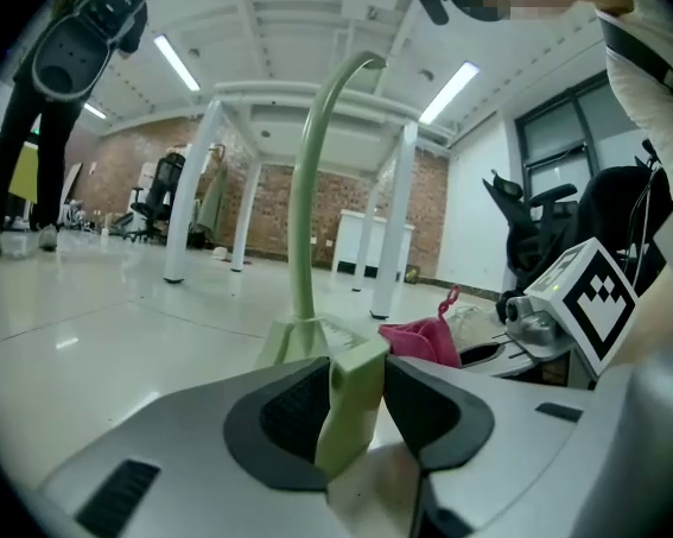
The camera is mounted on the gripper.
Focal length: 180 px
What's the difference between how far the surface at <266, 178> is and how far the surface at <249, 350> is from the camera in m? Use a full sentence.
The surface at <266, 178> sits deeper in the scene than the surface at <249, 350>, by 2.26 meters.
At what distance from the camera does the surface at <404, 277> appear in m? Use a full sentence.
The z-distance from the camera to the surface at <404, 277> is 2.53 meters.
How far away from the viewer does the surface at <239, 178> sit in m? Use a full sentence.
From the lens, the surface at <239, 178> is about 2.49 meters away.
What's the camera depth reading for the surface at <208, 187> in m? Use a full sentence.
Relative to the camera, the surface at <208, 187> sits at a depth of 2.36 meters.
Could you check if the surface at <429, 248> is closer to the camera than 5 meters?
Yes
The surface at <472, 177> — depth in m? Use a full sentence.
The distance between the camera and the surface at <472, 177> comes out to 2.10 meters.
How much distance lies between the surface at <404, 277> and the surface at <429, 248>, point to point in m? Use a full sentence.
The distance of the surface at <404, 277> from the surface at <429, 248> is about 0.80 meters.
